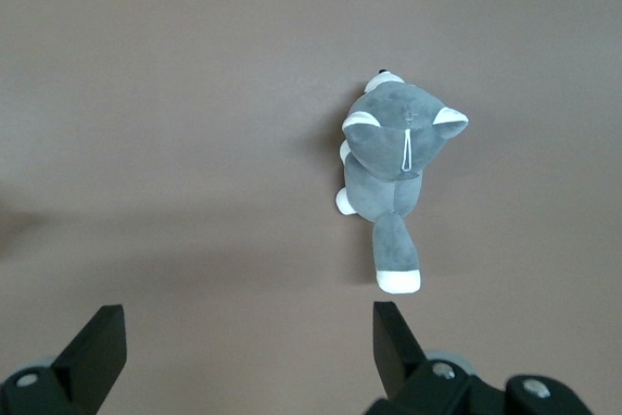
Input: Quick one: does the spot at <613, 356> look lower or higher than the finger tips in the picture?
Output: The spot at <613, 356> is lower in the picture.
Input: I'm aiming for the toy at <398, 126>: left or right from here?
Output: Right.
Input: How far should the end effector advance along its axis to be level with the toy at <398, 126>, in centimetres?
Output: 30.2 cm along the approach axis.
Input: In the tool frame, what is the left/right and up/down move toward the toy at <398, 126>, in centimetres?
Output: Move 14.6 cm to the right and 5.7 cm up.
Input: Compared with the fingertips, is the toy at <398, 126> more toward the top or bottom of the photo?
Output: The toy at <398, 126> is closer to the top edge than the fingertips.
